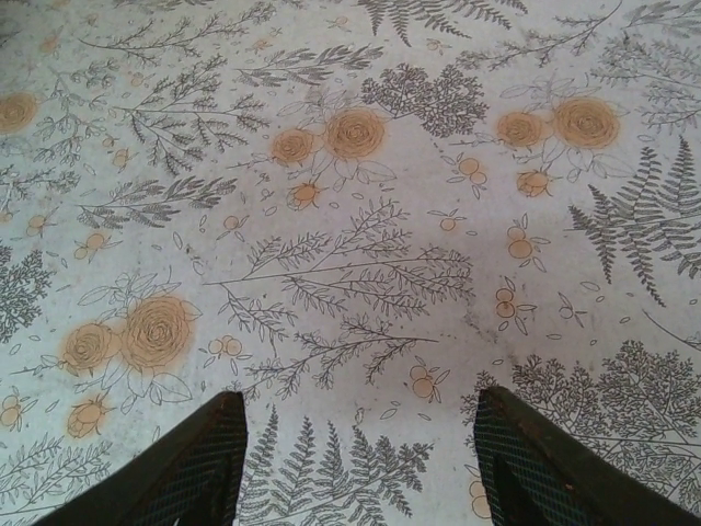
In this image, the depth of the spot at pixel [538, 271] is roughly 0.234 meters.
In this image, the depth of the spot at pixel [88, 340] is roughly 0.244 meters.
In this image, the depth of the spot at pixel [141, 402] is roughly 0.228 meters.
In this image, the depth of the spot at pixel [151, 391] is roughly 0.230 meters.
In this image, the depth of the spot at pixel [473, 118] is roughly 0.274 meters.
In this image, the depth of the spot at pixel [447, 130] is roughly 0.273 meters.
